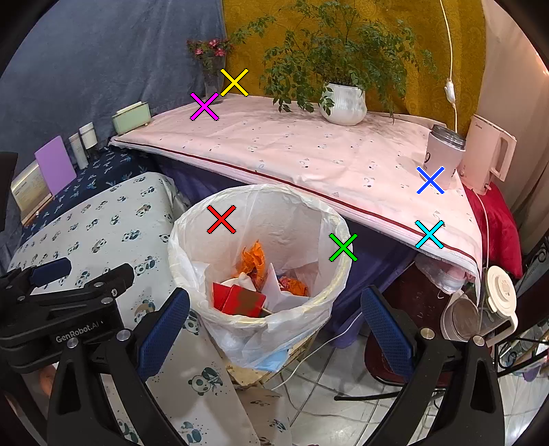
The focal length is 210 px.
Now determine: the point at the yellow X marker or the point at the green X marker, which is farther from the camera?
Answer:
the point at the yellow X marker
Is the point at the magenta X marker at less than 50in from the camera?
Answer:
yes
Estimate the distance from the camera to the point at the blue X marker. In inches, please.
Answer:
14.0in
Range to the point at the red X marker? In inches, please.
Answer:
14.6in
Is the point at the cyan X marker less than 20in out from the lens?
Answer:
yes
